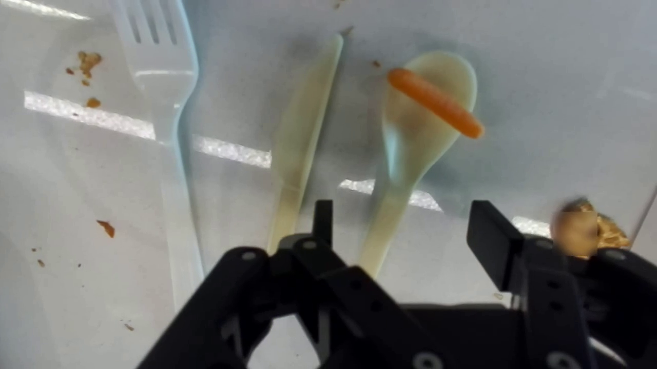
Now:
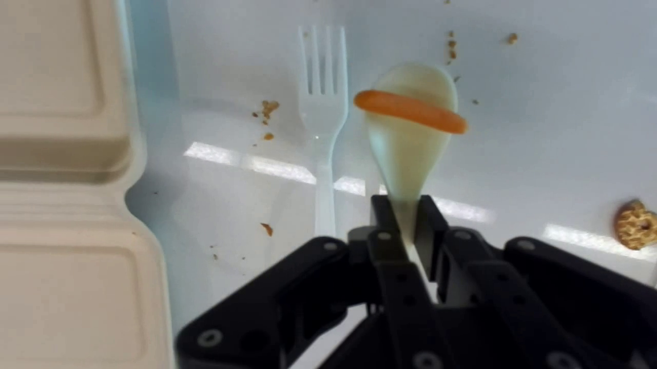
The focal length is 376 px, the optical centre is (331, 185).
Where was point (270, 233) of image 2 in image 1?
[111, 234]
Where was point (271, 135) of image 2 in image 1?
[96, 101]
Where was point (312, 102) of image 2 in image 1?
[141, 54]
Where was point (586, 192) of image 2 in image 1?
[520, 188]
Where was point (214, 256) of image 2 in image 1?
[40, 262]
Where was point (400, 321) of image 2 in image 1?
on the gripper
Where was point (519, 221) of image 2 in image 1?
[435, 223]
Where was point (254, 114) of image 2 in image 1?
[69, 69]
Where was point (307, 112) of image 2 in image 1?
[136, 69]
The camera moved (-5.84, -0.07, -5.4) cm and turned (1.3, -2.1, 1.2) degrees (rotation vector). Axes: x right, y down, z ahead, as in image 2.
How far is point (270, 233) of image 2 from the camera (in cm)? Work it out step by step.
Same point in image 1: (111, 234)
Lens distortion: small
Corrected for the turn = (111, 234) rotated by (-1.3, 2.1, -1.2) degrees = (130, 246)
Disparity in x = 130 - 270 = -140 px
Pixels from centre = 130 - 331 = -201 px
Depth = (focal length × move right - pixels from centre × move ahead) / disparity = (376 × (-5.84) - (-201) × (-5.4)) / (-140) = (-2195.84 - 1085.4) / (-140) = -3281.24 / (-140) = 23.4 cm
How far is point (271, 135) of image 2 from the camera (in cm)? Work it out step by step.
Same point in image 1: (96, 101)
Lens distortion: small
Corrected for the turn = (96, 101) rotated by (-1.3, 2.1, -1.2) degrees = (114, 116)
Disparity in x = 114 - 271 = -157 px
Pixels from centre = 114 - 331 = -217 px
Depth = (focal length × move right - pixels from centre × move ahead) / disparity = (376 × (-5.84) - (-217) × (-5.4)) / (-157) = (-2195.84 - 1171.8) / (-157) = -3367.64 / (-157) = 21.4 cm
